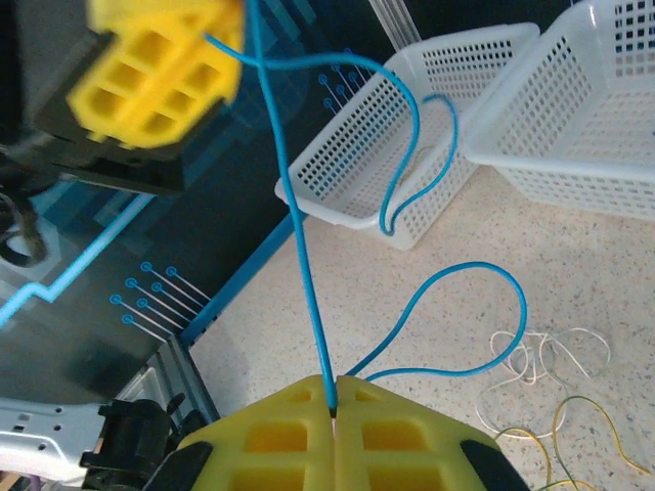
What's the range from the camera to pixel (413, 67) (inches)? about 26.4 inches
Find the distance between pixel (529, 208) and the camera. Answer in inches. about 17.8 inches
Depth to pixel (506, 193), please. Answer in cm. about 48.7 centimetres
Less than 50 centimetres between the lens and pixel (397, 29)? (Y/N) N
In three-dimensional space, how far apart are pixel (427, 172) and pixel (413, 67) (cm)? about 32.5 centimetres
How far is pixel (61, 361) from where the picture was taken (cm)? about 65.7 centimetres
